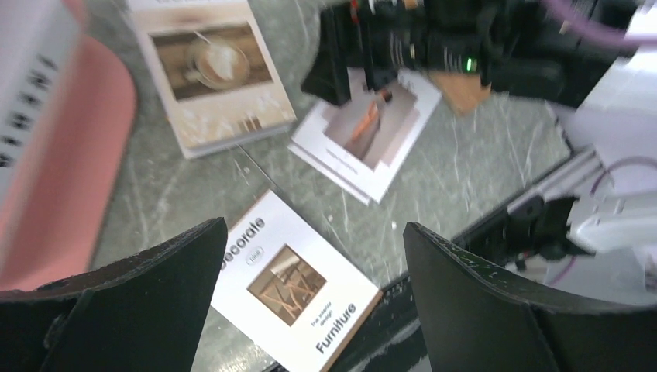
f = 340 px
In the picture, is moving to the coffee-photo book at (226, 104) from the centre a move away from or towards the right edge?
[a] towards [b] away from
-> b
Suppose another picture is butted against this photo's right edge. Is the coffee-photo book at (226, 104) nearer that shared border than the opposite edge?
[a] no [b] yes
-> a
